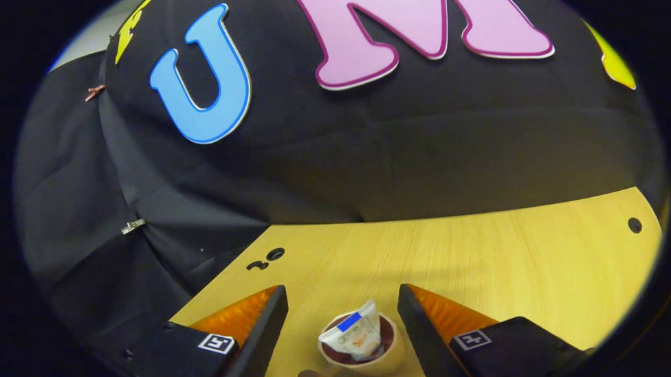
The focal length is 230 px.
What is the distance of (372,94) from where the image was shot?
29.9 centimetres

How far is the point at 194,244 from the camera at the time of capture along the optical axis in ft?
2.190

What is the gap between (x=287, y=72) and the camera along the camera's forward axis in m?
0.312

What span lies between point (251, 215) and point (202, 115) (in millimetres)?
364

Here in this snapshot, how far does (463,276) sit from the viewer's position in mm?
263

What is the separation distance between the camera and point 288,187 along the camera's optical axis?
50.4cm

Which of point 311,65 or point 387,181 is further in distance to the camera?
point 387,181

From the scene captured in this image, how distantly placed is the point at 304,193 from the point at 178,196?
485 mm

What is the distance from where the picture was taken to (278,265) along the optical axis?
46.8 centimetres

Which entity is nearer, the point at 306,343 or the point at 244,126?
the point at 306,343

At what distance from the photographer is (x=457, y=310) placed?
9.2 cm

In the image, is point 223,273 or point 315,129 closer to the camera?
point 315,129

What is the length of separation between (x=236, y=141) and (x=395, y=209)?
15.10 inches

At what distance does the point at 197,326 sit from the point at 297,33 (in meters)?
0.394

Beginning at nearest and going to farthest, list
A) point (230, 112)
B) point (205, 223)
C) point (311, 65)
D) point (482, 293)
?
point (482, 293), point (311, 65), point (230, 112), point (205, 223)

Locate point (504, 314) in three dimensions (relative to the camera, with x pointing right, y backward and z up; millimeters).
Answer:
(209, -168, -175)

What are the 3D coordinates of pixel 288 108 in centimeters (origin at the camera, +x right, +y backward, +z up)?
(-8.2, -36.0, 16.0)

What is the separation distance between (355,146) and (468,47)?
0.865 ft

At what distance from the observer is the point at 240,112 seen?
385mm

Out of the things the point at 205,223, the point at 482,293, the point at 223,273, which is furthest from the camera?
the point at 205,223

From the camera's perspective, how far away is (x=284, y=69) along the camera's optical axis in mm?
309

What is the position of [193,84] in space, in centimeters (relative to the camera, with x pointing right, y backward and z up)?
(-30.7, -35.6, 25.9)

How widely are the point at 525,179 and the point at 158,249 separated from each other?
112.9 centimetres
